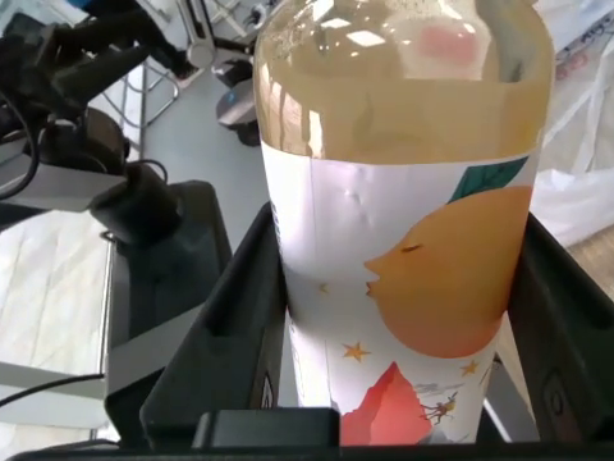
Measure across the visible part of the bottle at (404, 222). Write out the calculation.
Actual size ~ 5.3 cm
Endpoints: (275, 222), (526, 222)
Size in pixels = 526 - 275 = 251 px
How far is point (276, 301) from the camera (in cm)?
9.4
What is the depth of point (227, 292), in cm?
8.6
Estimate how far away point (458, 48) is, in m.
0.069
